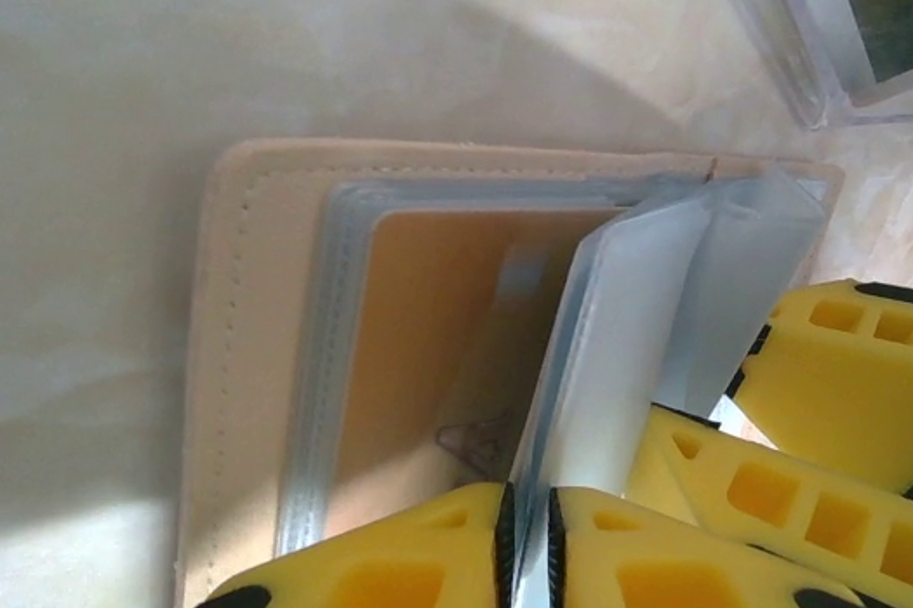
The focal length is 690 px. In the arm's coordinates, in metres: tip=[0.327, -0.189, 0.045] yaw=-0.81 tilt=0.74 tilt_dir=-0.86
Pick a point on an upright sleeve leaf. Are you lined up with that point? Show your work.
Upright sleeve leaf: pixel (592, 350)
Going straight down, the gripper lands at: (530, 515)
Error right in the image ≈ 0.014 m
Error up in the image ≈ 0.020 m
Image right, in the arm's axes = (cos(yaw), sin(yaw)) = (cos(-0.81), sin(-0.81)) = (0.689, -0.724)
Image up, in the arm's axes = (-sin(yaw), cos(yaw)) = (0.724, 0.689)
Move = error right × image right + error up × image up = 0.014 × (0.689, -0.724) + 0.020 × (0.724, 0.689) = (0.024, 0.004) m
Goal = tip + move = (0.327, -0.189) + (0.024, 0.004) = (0.351, -0.185) m
Length of the move = √(0.024² + 0.004²) = 0.024 m
Lined up (within 0.02 m)? 0.024 ≥ 0.02, so no
